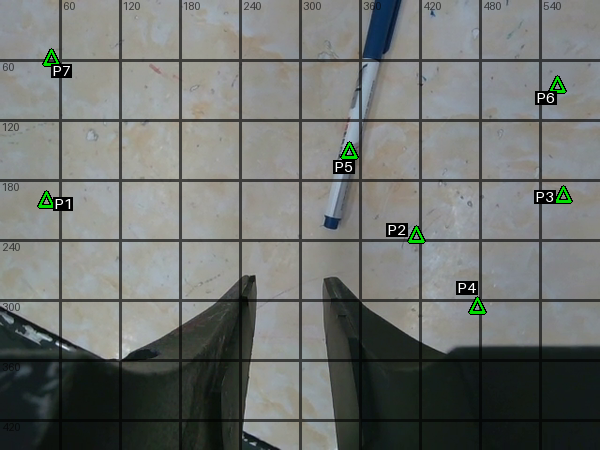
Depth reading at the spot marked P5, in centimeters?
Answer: 21.4
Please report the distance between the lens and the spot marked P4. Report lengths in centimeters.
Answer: 22.4
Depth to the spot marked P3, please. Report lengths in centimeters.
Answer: 20.5
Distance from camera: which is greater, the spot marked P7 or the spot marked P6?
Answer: spot marked P7
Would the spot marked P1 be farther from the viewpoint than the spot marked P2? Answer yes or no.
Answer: Yes.
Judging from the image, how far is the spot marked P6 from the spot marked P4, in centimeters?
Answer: 13.1
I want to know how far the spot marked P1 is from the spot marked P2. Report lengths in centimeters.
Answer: 26.8
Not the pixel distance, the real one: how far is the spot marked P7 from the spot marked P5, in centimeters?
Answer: 21.8
